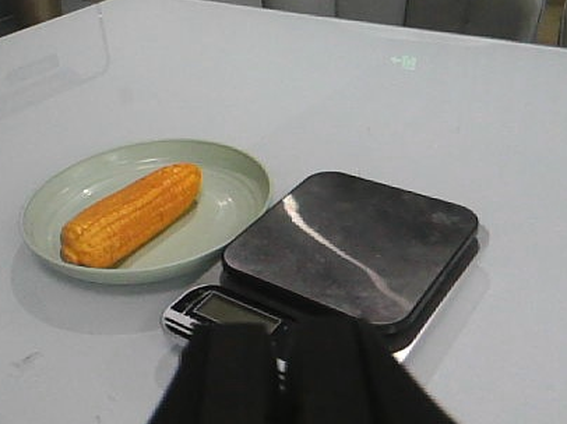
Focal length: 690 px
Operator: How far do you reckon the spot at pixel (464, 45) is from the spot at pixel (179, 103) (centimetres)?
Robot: 37.4
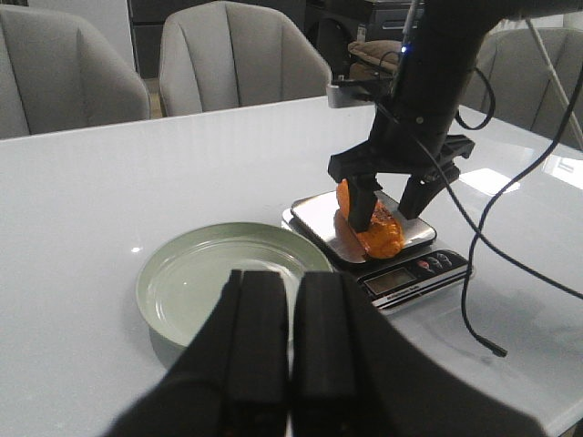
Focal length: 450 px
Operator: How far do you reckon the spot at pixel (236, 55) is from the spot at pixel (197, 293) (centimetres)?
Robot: 93.9
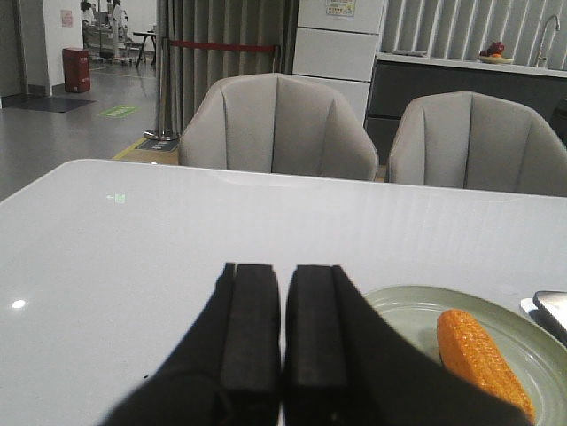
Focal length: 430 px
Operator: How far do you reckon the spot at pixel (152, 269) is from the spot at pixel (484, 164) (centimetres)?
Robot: 98.4
